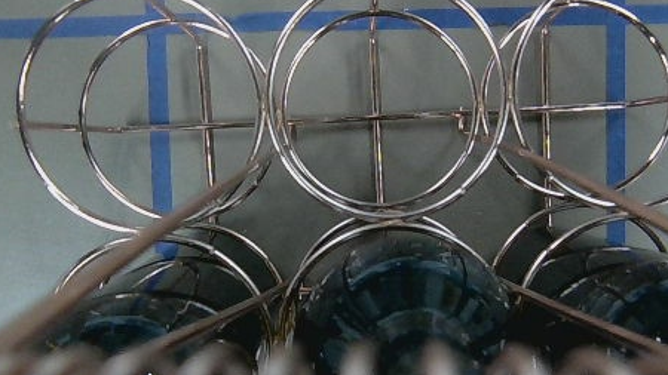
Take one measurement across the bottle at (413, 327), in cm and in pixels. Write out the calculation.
Physical size ≈ 6.3 cm
Edge pixels: (297, 316), (502, 337)
Size in the image = sqrt((502 - 297)^2 + (337 - 316)^2) = 206 px
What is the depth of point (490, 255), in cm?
36.2
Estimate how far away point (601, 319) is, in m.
0.212
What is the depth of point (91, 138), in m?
0.354
